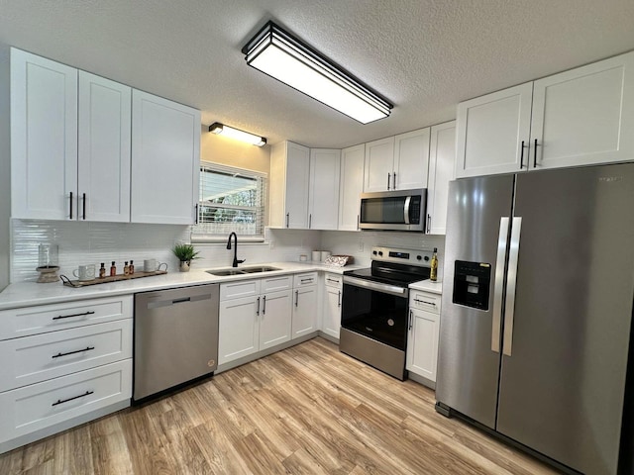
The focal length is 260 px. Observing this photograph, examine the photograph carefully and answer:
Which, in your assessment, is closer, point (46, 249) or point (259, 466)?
point (259, 466)

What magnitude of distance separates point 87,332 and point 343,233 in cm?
288

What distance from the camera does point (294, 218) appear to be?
3.37m

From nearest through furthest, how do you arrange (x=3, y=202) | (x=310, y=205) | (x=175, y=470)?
(x=175, y=470), (x=3, y=202), (x=310, y=205)

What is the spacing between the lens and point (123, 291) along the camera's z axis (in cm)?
185

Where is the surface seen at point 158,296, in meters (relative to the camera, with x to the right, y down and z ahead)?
(-1.21, 0.45, 2.02)

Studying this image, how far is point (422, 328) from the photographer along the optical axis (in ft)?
7.72

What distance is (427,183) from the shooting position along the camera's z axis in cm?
265

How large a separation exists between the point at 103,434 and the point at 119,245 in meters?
1.42

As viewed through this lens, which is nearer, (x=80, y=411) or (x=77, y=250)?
(x=80, y=411)

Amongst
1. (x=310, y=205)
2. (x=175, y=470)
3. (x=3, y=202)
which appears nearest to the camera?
(x=175, y=470)

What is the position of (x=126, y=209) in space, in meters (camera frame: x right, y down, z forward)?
(-1.52, -0.23, 2.10)

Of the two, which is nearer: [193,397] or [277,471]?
[277,471]

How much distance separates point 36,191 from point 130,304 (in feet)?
3.14

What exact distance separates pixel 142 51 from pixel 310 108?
1.22 metres

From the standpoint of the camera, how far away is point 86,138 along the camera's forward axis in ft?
6.23

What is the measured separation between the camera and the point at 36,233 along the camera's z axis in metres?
2.00

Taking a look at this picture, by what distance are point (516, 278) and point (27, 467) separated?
121 inches

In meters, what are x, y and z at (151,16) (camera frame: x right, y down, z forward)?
(-0.84, -1.12, 1.34)

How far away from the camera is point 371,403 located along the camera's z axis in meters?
2.15

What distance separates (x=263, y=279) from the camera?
2.71m

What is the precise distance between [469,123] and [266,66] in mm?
1553

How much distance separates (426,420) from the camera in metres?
1.98
